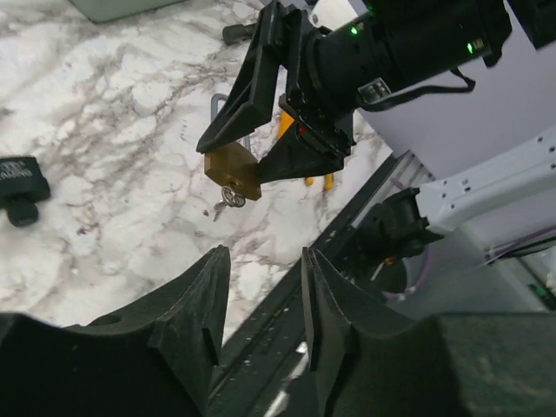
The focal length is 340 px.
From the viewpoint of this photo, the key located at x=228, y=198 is 27.7 cm away.
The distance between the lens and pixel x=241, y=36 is 63.8 cm.
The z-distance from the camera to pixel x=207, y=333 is 10.1 cm.
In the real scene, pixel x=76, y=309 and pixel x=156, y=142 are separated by 23.9 cm, point to point.
